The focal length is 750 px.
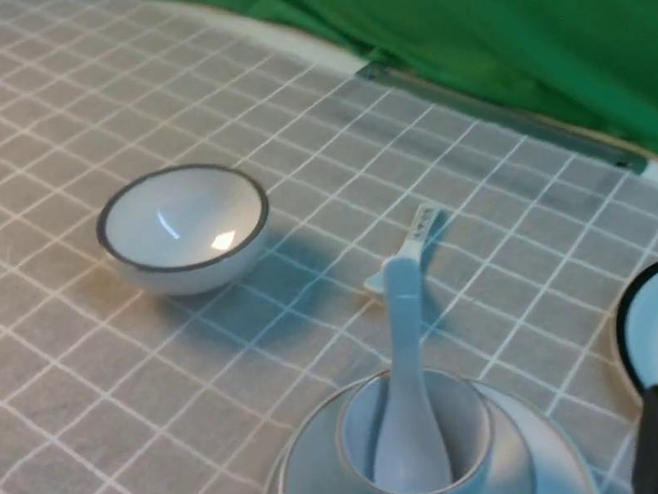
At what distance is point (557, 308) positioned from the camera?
19.85 inches

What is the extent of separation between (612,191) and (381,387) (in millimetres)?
317

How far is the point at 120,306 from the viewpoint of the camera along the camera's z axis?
548 millimetres

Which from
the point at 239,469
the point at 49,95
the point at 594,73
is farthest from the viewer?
the point at 49,95

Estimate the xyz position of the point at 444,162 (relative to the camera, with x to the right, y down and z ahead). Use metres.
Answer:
(0.098, -0.072, 0.632)

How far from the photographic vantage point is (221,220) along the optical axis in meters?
0.559

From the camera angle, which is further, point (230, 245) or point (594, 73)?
point (594, 73)

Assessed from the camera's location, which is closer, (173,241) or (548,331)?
(548,331)

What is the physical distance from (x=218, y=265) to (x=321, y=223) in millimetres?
120

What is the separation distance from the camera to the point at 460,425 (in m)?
0.351

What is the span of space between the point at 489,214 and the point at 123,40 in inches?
18.62

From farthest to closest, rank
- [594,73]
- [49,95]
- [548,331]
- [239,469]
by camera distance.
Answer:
[49,95]
[594,73]
[548,331]
[239,469]

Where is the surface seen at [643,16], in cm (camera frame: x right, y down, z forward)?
(24.8, -18.3, 57.0)

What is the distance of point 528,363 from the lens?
1.551 feet

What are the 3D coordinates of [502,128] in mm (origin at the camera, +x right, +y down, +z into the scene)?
(155, -107, 660)

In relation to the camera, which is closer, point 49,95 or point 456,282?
point 456,282

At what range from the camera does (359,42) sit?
2.554 feet

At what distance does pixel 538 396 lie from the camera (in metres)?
0.454

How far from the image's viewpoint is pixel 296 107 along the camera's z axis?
0.714 meters

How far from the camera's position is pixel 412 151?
648 millimetres

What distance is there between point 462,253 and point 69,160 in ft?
1.170

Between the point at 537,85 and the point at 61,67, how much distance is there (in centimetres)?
48.2

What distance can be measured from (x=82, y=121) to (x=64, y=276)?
207 millimetres
